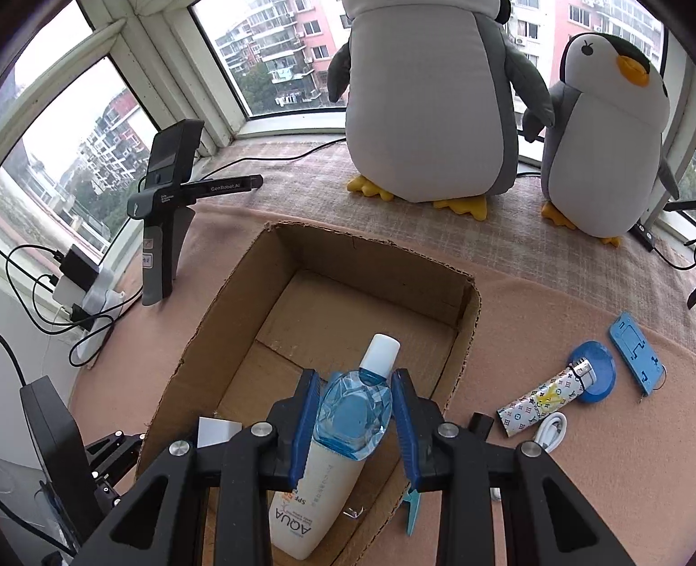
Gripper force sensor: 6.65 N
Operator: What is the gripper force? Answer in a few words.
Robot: 6.65 N
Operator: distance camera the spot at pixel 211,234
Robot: The depth is 32.5 centimetres.
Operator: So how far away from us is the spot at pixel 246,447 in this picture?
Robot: Approximately 6.5 centimetres.
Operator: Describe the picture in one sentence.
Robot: A robot's black and blue gripper reaches over bottles in an open cardboard box on a cloth-covered surface, with two plush penguins by the windows behind it.
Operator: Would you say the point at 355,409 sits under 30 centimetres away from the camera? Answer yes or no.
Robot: Yes
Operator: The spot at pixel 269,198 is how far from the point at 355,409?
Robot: Roughly 29.2 centimetres in a straight line.
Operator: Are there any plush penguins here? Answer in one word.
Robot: Yes
